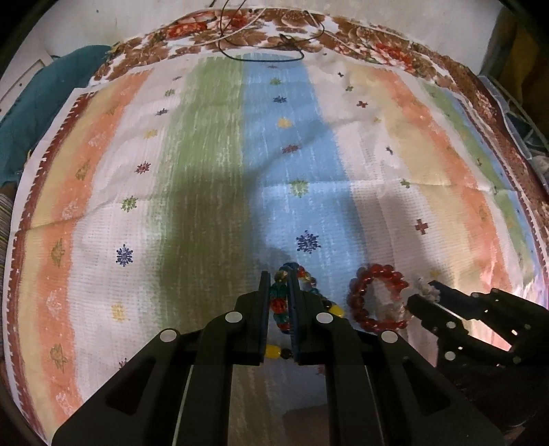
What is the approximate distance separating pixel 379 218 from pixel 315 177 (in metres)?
0.084

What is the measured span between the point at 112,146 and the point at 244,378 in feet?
1.136

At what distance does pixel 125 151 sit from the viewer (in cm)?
22.7

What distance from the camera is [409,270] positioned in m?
0.189

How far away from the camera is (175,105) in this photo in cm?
26.9

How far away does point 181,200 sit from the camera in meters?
0.204

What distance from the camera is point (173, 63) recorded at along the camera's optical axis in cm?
33.9

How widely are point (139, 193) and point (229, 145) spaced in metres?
0.122

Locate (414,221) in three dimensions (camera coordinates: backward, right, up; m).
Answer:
(-0.213, 0.161, 0.006)

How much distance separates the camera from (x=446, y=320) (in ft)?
0.320

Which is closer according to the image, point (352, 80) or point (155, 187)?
point (155, 187)

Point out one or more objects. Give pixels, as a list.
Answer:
- red bracelet (377, 270)
- teal fabric (21, 113)
- thin black cord (267, 60)

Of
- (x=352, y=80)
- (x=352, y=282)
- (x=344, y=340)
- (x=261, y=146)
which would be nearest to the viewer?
(x=344, y=340)

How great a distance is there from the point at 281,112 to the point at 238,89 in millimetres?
97

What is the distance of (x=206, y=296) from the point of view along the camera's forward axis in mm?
168

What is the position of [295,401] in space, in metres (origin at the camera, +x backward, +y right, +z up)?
(-0.135, 0.015, -0.151)

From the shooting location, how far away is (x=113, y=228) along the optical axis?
7.10 inches

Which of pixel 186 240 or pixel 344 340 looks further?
pixel 186 240
